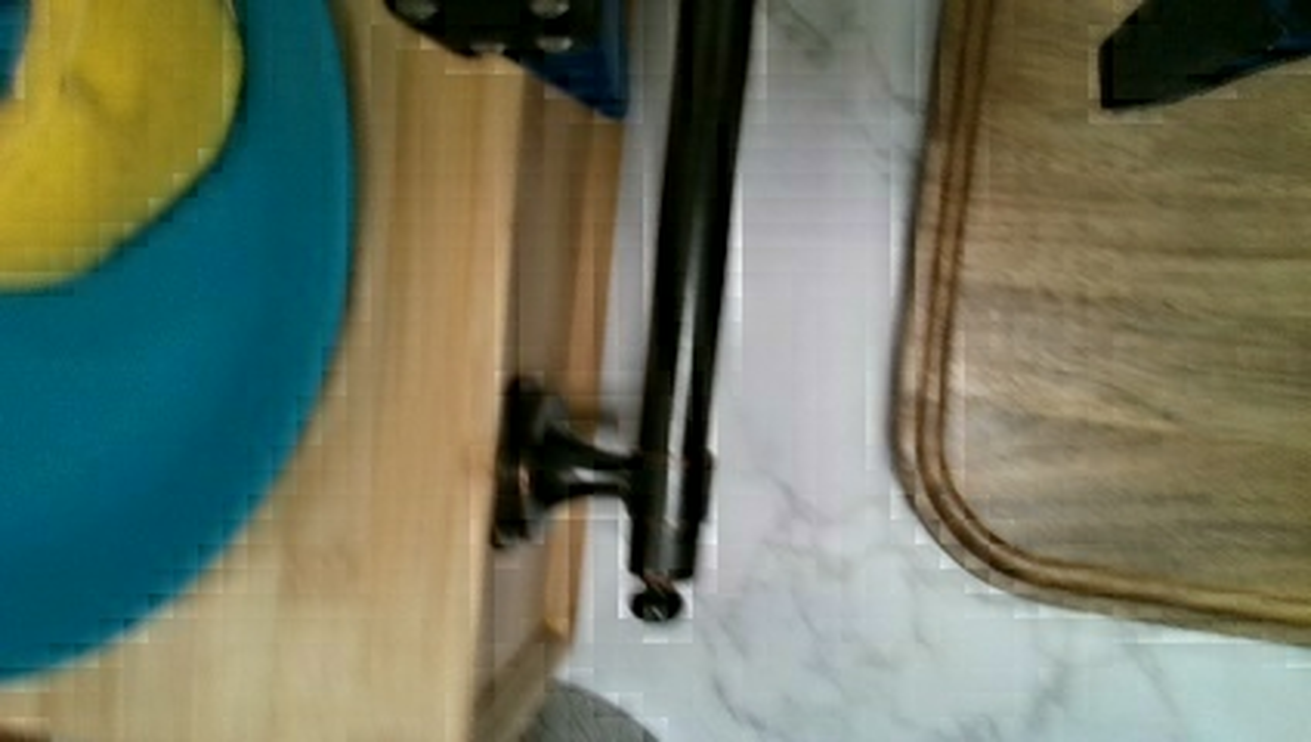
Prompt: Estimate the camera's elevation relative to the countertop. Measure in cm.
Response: The camera is at 35.2 cm.

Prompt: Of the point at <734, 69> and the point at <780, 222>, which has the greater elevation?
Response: It's the point at <734, 69>.

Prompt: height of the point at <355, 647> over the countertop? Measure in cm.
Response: Its height is 13.2 cm.

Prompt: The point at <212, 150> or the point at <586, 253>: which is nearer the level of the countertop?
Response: The point at <586, 253> is lower.

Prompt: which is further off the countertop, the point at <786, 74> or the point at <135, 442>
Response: The point at <135, 442> is higher.

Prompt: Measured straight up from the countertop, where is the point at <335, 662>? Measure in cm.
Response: It's 13.2 cm up.

